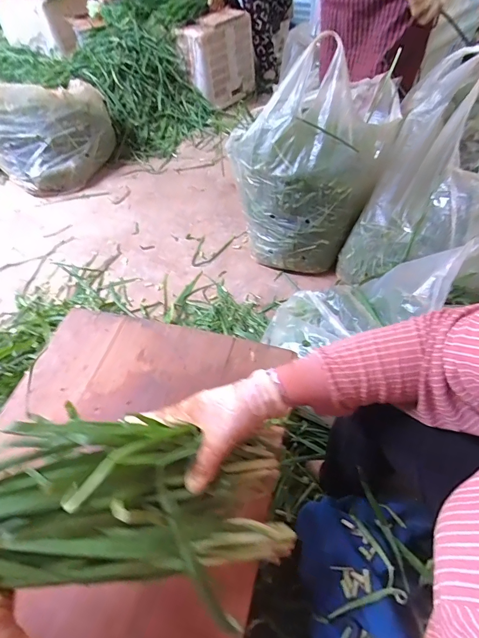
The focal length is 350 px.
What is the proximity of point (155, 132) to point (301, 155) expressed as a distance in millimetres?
1150

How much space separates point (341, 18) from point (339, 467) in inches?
51.77

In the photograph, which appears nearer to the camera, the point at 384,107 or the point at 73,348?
the point at 73,348

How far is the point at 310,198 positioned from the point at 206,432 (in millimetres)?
804

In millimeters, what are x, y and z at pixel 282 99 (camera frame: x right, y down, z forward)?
(108, -545, 871)

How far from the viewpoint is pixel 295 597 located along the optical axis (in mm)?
517

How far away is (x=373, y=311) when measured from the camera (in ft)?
2.605

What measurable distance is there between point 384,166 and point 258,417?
2.847 ft

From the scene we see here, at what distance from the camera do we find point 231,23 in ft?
5.178

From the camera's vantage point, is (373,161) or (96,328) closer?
(96,328)

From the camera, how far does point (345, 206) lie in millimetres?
978

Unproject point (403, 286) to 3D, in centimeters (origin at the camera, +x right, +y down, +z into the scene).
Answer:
(36.7, -7.2, 78.7)

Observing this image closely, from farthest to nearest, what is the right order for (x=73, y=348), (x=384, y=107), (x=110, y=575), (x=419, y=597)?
(x=384, y=107) → (x=73, y=348) → (x=419, y=597) → (x=110, y=575)

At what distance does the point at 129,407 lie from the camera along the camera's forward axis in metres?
0.545

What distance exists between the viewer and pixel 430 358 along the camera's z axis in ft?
1.123

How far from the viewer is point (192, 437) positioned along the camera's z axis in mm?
361

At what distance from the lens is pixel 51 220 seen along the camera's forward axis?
56.89 inches

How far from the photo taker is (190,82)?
6.053 ft

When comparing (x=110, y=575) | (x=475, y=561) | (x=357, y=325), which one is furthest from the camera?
(x=357, y=325)

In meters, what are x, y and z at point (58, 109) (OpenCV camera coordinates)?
(-0.725, -0.842, 1.409)

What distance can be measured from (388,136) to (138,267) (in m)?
0.874

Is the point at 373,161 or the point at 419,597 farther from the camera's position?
the point at 373,161

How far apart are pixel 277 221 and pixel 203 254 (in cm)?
33.3
